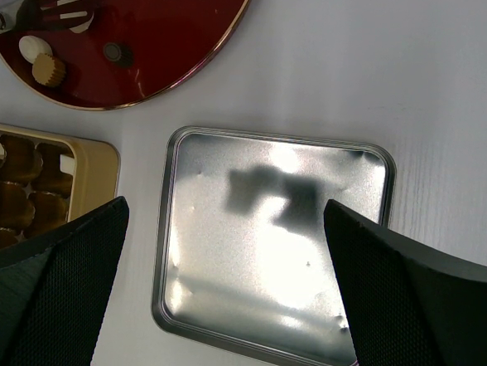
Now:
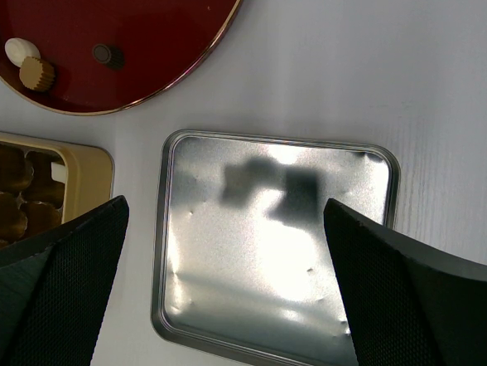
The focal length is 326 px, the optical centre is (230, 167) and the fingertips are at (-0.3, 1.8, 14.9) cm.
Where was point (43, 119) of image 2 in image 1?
[53, 113]
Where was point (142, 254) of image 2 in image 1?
[144, 247]
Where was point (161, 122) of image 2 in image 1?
[167, 118]
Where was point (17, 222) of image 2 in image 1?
[24, 213]
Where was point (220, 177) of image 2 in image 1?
[223, 173]
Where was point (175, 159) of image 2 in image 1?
[179, 154]
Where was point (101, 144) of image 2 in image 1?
[108, 139]
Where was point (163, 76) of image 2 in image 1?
[170, 75]
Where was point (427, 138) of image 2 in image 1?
[423, 138]
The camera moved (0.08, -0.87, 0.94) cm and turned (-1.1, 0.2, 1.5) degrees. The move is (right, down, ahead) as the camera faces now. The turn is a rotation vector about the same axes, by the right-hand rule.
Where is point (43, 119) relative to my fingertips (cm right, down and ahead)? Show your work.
Same point in image 1: (53, 113)
Lens distortion: small
With the camera's turn undone = (53, 113) rotated by (1.1, -0.2, -1.5) degrees = (50, 111)
Parallax in y = 111 − 119 = -8 px, too small to triangulate
Estimated depth ≈ 32.2 cm
Right of the camera ≈ -18.7 cm
Down from the camera ≈ -4.8 cm
Offset = (right, down, depth) − fingertips = (-18.7, -4.8, 32.2) − (-0.3, 1.8, 14.9) = (-18.4, -6.6, 17.3) cm
Between the fingers? no
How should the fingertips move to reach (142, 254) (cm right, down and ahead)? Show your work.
Same point in image 1: (144, 247)
Lens distortion: small, but there's too little parallax to triangulate reliably
Estimated depth ≈ 29.8 cm
Right of the camera ≈ -8.2 cm
Down from the camera ≈ 8.0 cm
Offset = (right, down, depth) − fingertips = (-8.2, 8.0, 29.8) − (-0.3, 1.8, 14.9) = (-7.9, 6.2, 14.9) cm
Between the fingers? no
